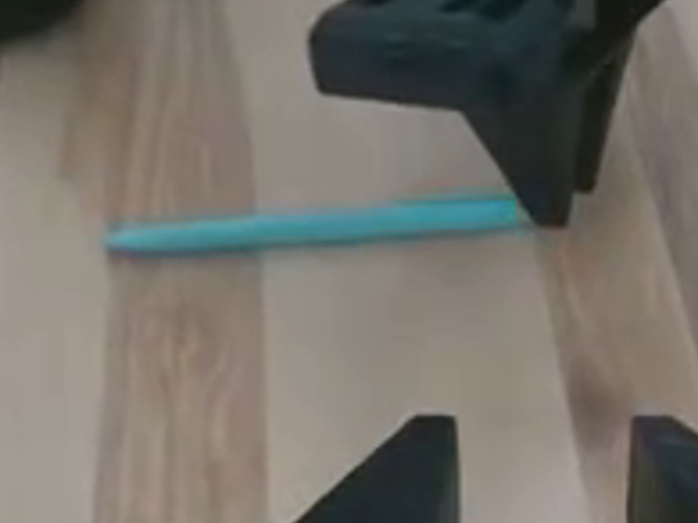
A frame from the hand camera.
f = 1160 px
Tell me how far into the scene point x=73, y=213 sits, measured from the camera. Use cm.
Point x=73, y=213 sits about 38.1 centimetres away.
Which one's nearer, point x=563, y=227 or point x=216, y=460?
Point x=216, y=460, it seems.
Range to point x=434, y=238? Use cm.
That's 37.7 centimetres.
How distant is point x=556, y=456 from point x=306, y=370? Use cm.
They're about 7.7 centimetres apart.
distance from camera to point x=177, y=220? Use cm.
It's roughly 37.9 centimetres from the lens.
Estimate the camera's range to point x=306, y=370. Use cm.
Roughly 34.5 centimetres from the viewpoint.
